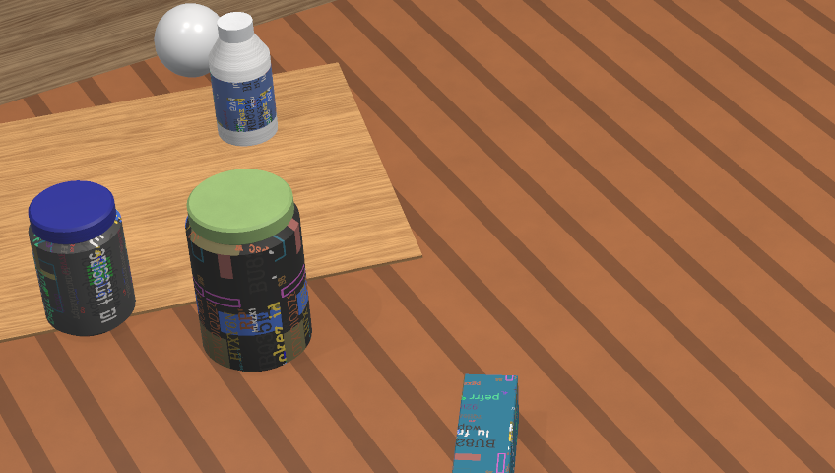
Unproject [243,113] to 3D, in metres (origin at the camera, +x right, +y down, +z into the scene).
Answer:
(-0.149, -0.105, 1.697)

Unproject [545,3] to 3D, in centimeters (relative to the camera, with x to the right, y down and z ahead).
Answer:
(12.2, -22.2, 188.9)

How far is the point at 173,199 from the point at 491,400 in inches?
15.97

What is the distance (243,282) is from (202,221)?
0.177 ft

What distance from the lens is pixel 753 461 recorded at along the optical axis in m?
1.380

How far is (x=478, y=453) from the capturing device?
133.8cm

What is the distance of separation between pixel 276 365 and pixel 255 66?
0.313 metres

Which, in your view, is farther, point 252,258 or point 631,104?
point 631,104

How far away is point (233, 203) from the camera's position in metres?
1.425

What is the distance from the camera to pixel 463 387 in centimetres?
139.3

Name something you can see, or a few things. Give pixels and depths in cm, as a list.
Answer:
- jar [81,258]: 147.0 cm
- bottle [242,83]: 167.8 cm

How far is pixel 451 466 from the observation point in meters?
1.392

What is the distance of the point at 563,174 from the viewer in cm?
166.4

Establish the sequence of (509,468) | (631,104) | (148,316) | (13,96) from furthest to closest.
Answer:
(13,96) > (631,104) > (148,316) > (509,468)

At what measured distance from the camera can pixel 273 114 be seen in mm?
1718

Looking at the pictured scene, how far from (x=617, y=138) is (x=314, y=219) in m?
0.277

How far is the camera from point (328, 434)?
142.5 cm

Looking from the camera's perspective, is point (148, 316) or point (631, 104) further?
point (631, 104)
